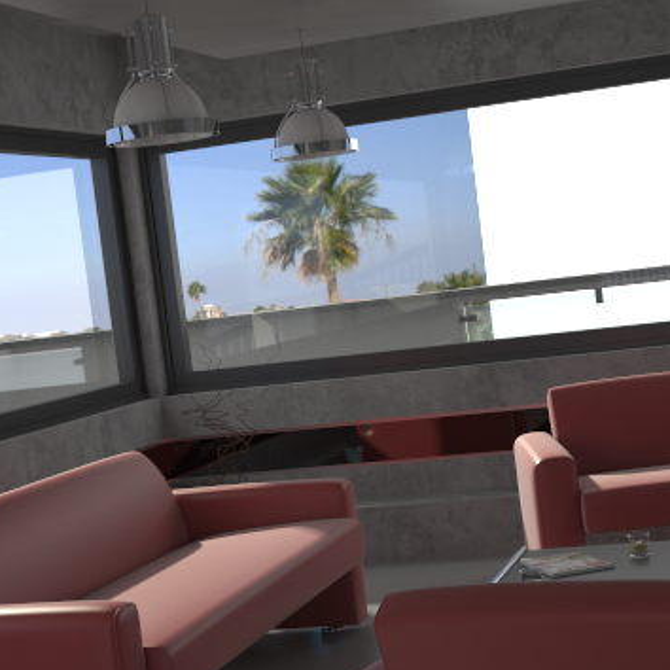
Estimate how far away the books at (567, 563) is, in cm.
598.7
